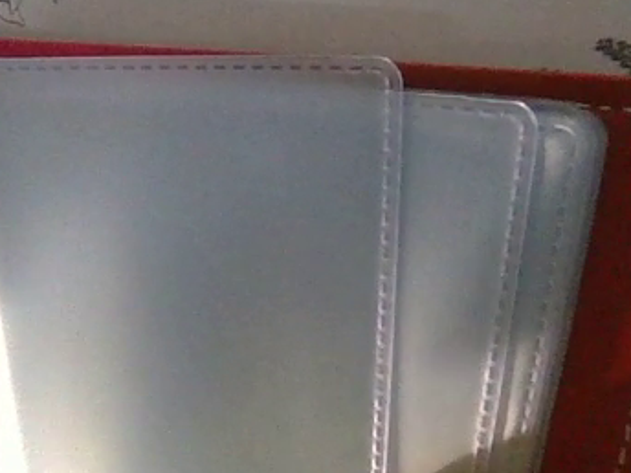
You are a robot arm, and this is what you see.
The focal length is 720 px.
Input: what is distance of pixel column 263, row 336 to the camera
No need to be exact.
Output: 0.09 m
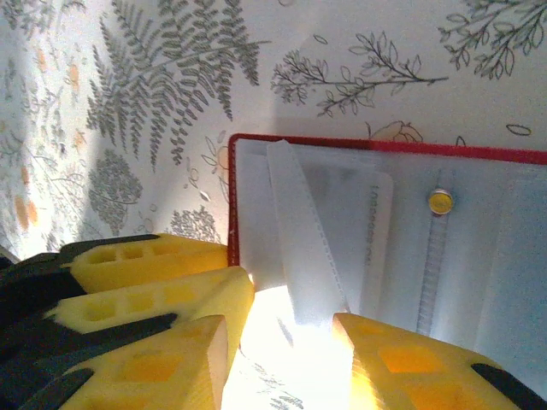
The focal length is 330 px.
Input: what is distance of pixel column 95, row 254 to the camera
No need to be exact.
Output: 0.14 m
